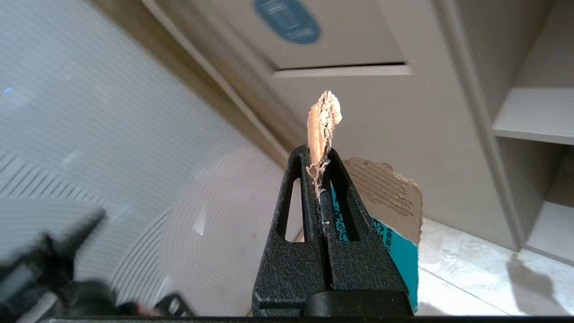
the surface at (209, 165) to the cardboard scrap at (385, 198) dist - 0.564 m
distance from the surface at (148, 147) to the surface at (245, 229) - 0.330 m
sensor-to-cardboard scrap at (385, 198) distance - 0.153 m
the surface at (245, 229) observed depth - 0.771 m
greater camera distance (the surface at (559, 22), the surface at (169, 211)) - the surface at (169, 211)
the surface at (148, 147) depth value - 0.581 m
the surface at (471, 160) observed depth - 0.397 m
